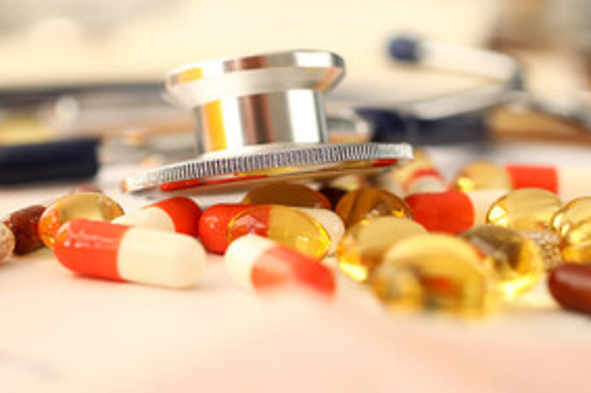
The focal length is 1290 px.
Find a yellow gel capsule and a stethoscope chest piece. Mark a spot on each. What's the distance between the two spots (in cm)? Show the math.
Yellow gel capsule: pixel (437, 279), depth ~ 14.1 cm
Stethoscope chest piece: pixel (262, 126), depth ~ 18.1 cm
Offset in the image plane ~ 2.4 cm
Depth offset = 18.1 - 14.1 = 4.0 cm
Distance = sqrt(offset in the image plane**2 + depth offset**2) = sqrt(2.4**2 + 4.0**2) = 4.7 cm
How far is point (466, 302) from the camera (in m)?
0.141
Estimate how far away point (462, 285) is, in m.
0.141
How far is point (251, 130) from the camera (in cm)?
18.2
